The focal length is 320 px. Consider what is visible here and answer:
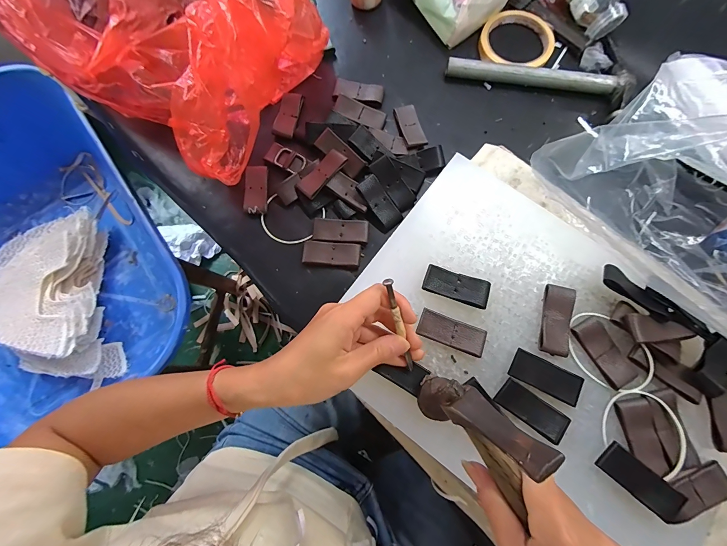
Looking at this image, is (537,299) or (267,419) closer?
(537,299)

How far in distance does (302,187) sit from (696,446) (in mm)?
442

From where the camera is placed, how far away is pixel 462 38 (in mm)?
420

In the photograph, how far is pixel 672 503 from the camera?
0.256 meters

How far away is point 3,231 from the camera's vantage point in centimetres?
64.6

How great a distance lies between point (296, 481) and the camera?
1.181 feet

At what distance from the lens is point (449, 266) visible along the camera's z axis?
0.314m

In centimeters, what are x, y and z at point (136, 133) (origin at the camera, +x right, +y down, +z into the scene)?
(-27.6, -17.0, 39.0)

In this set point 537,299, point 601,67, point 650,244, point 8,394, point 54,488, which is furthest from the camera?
point 8,394

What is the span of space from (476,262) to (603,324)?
5.02 inches

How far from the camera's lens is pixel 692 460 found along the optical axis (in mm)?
265

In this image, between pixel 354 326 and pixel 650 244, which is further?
pixel 650 244

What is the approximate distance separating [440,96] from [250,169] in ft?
0.854

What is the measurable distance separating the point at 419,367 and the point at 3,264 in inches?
30.91

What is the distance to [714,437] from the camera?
275mm

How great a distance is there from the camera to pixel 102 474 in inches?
36.27

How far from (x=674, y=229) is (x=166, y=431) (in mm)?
559

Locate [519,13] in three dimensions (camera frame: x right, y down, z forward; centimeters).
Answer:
(20.8, -34.8, 42.9)

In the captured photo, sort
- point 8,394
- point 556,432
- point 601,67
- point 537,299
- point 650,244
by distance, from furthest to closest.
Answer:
point 8,394, point 601,67, point 650,244, point 537,299, point 556,432

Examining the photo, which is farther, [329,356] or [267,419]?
[267,419]

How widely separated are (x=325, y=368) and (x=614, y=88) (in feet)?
1.556

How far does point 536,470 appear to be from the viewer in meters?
0.147

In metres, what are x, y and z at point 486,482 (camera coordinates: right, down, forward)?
(0.085, 0.144, 0.220)
